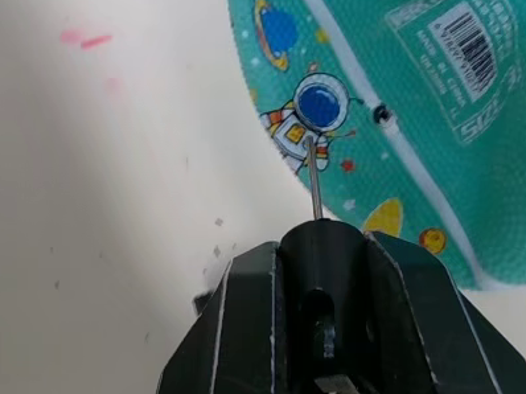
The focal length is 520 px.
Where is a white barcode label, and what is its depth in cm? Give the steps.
Location: (457, 31)
Edge pixels: (447, 12), (490, 84)
Size in pixels = √((490 - 447)² + (84 - 12)²) = 84 px
Actual size ≈ 2.8 cm
Distance = focal length · actual size / size in pixels = 520 · 2.8 / 84 = 17.3 cm
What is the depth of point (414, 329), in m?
0.067
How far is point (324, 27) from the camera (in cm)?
18.3
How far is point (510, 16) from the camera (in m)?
0.156
